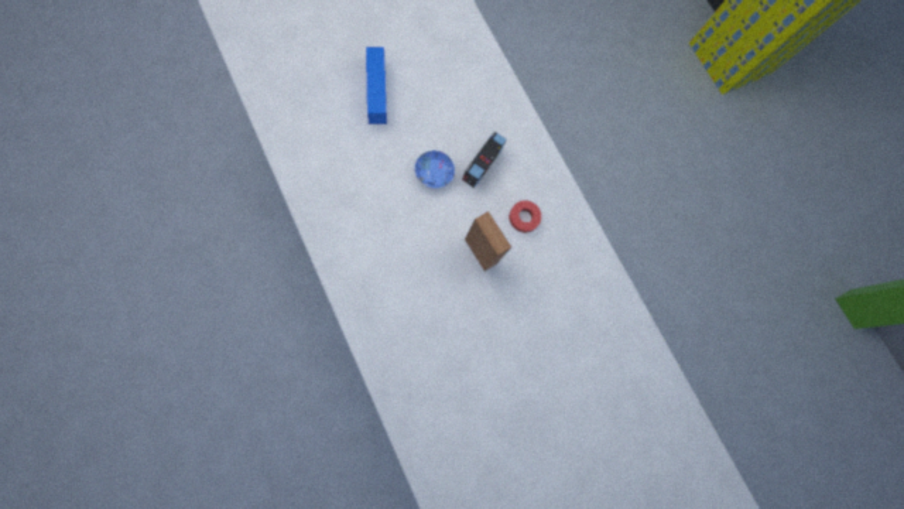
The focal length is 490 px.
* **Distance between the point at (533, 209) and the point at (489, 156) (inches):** 6.0
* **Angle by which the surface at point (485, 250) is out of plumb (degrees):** 0
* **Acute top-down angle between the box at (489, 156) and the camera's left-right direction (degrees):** 56
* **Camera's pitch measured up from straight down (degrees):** 16
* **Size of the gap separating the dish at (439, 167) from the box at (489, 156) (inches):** 0.7
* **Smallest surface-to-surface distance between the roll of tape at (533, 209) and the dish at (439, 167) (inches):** 5.7
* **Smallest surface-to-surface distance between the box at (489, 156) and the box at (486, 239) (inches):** 4.0
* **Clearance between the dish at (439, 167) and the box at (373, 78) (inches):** 4.4
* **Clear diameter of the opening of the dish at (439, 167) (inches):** 3.4
